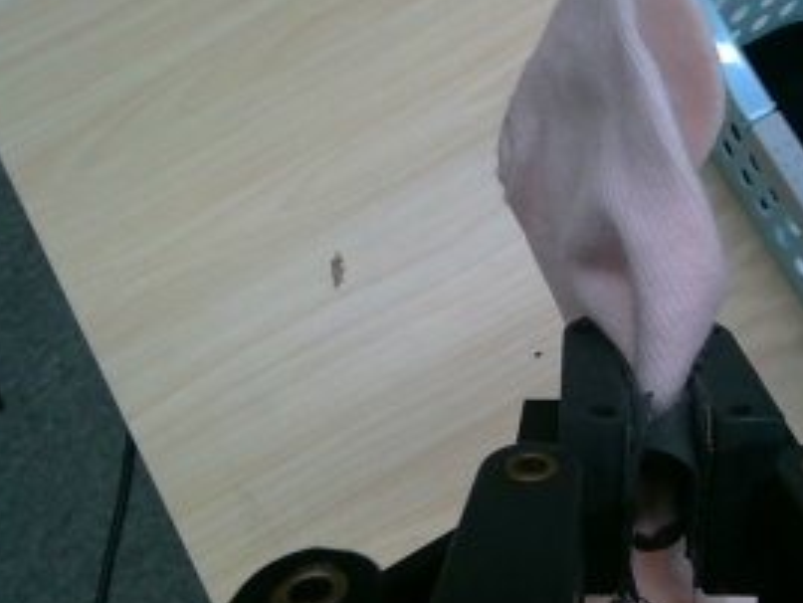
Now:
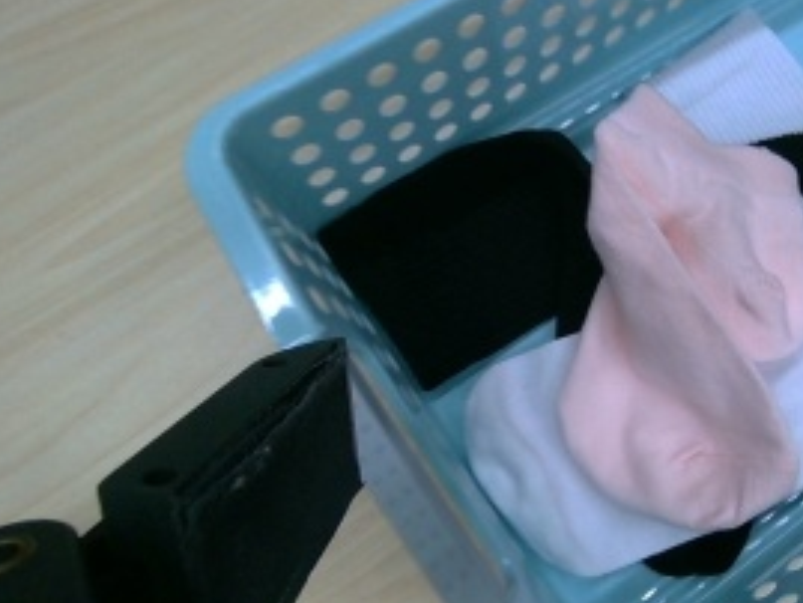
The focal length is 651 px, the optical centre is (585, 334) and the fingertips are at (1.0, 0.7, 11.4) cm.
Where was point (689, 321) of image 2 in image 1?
out of view
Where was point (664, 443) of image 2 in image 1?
out of view
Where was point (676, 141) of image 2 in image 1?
out of view
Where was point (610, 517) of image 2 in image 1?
out of view
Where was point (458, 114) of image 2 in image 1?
out of view
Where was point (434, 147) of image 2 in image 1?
[775, 21]
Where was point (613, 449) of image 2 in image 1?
out of view
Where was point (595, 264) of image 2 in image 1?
out of view
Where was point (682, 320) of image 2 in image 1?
out of view
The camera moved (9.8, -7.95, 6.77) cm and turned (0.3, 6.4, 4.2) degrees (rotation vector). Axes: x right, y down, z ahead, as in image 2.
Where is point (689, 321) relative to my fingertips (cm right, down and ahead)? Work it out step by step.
Same point in image 1: out of view, so can't triangulate
Estimated depth ≈ 20.5 cm
Right of the camera = (x − centre x) × depth / focal length = (689 − 585) × 20.5 / 651 = 3.3 cm
Down from the camera = (y − centre y) × depth / focal length = (321 − 334) × 20.5 / 651 = -0.4 cm
Offset = (right, down, depth) − fingertips = (3.3, -0.4, 20.5) − (1.0, 0.7, 11.4) = (2.3, -1.1, 9.1) cm
If I closed now, would that point be between the fingertips? no
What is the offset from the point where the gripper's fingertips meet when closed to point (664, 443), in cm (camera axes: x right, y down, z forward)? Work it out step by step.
Same point in image 1: out of view, so can't triangulate
Estimated depth ≈ 22.3 cm
Right of the camera = (x − centre x) × depth / focal length = (664 − 585) × 22.3 / 651 = 2.7 cm
Down from the camera = (y − centre y) × depth / focal length = (443 − 334) × 22.3 / 651 = 3.7 cm
Offset = (right, down, depth) − fingertips = (2.7, 3.7, 22.3) − (1.0, 0.7, 11.4) = (1.7, 3.0, 10.9) cm
If I closed now, would that point be between the fingertips? no
